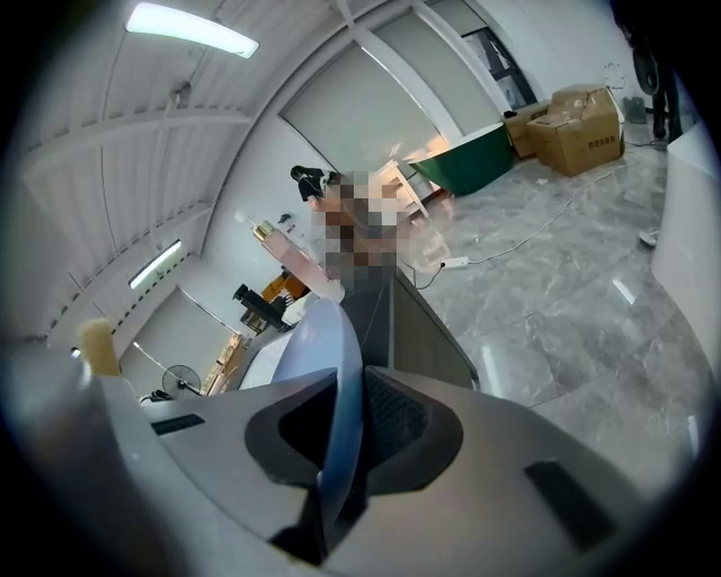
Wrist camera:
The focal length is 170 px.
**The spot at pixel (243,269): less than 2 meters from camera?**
No.

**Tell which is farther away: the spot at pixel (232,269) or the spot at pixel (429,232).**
The spot at pixel (232,269).

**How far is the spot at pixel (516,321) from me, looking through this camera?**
0.66 meters.

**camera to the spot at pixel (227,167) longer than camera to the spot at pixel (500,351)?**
Yes.

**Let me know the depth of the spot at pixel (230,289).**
3.97 meters.

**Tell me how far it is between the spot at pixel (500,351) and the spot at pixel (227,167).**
4.02 meters.

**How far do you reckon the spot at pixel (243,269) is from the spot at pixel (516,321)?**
4.77 meters.

